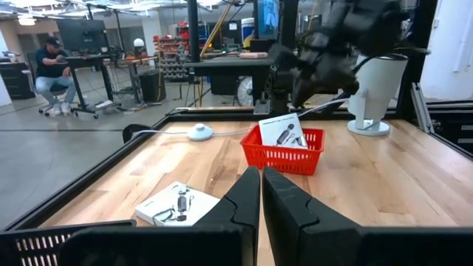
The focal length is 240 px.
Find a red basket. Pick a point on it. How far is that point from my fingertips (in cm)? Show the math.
Where the fingertips would meet: at (260, 176), depth ≈ 11.0 cm
Red basket: at (290, 159), depth ≈ 46.7 cm
Ahead = object depth - fingertip depth = 46.7 - 11.0 = 35.7 cm
Right of the fingertips ≈ 9.0 cm
Down from the fingertips ≈ 3.0 cm
Straight-line distance = √(ahead² + right² + down²) = √(35.7² + 9.0² + 3.0²) = 36.9 cm
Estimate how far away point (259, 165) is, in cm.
49.2
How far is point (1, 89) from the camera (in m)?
3.590
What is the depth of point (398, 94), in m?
0.688
